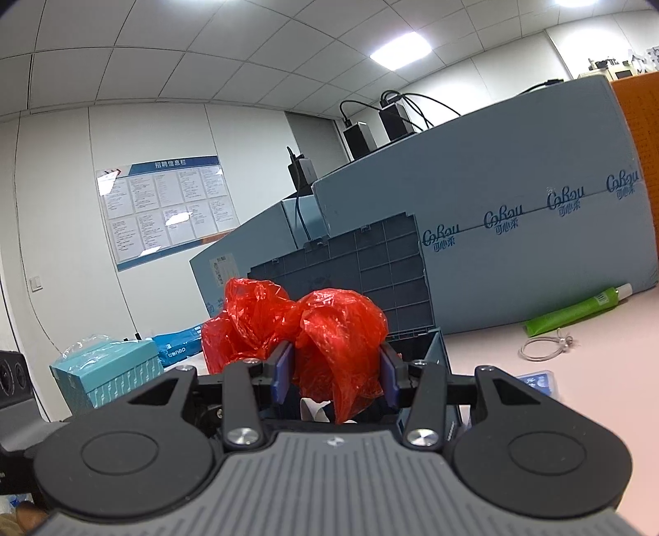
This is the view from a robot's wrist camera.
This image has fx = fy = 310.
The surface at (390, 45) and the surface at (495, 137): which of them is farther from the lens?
the surface at (390, 45)
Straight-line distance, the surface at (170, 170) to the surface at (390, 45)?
2.34 metres
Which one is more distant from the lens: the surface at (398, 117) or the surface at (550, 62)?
the surface at (550, 62)
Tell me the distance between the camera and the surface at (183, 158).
2.16 metres
